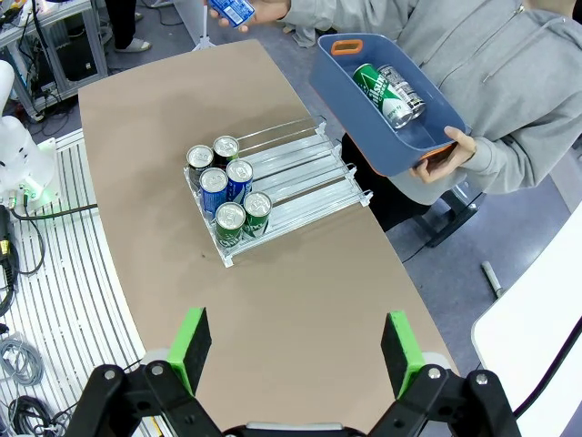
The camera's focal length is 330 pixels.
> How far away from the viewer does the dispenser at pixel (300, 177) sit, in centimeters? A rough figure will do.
78 cm
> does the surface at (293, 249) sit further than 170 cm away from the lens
No
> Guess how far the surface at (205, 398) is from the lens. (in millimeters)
563 mm
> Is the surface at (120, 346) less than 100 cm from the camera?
Yes
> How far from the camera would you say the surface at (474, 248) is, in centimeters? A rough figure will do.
192 cm
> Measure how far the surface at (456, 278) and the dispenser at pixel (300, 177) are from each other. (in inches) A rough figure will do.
59 in
